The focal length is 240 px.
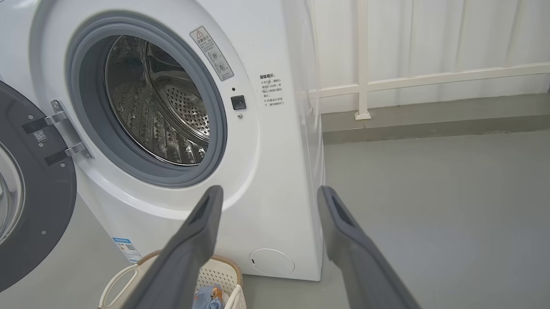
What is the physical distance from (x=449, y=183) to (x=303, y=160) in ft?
2.131

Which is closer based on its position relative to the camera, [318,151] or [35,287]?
[318,151]

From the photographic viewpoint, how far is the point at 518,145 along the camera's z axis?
0.882 metres

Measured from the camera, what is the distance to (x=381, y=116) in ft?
3.635

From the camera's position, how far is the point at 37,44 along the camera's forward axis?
384mm

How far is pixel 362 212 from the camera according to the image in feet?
2.396

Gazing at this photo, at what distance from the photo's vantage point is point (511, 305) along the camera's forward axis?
1.422ft

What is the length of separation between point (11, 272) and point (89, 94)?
0.383 meters

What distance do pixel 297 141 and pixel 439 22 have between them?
0.945 m

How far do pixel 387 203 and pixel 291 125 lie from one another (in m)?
0.543

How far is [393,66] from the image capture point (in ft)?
3.341

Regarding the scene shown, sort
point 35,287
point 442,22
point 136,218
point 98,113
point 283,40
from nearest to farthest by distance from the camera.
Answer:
point 283,40
point 98,113
point 136,218
point 35,287
point 442,22

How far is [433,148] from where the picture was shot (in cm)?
95.1

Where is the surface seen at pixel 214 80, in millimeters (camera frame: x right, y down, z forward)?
(-94, -114, 364)

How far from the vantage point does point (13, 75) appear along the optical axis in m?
0.409

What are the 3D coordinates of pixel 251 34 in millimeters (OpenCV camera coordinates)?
(-30, -155, 305)

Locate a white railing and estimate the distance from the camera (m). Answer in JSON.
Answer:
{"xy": [365, 52], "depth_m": 0.970}

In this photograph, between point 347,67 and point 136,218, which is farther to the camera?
point 347,67
